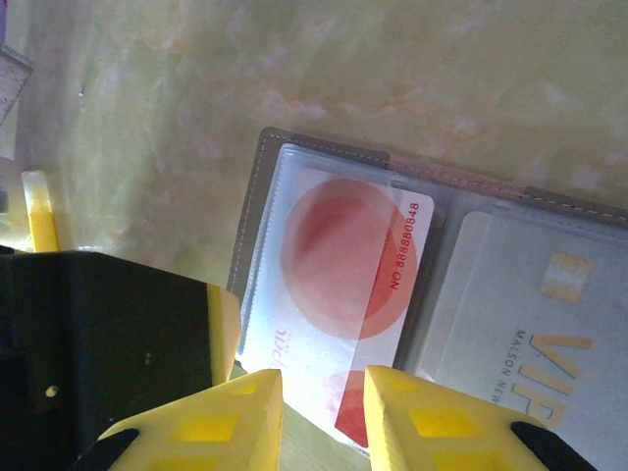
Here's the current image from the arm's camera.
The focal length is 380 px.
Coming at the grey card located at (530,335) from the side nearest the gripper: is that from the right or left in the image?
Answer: left
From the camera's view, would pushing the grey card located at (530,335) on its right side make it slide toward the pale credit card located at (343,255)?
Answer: yes
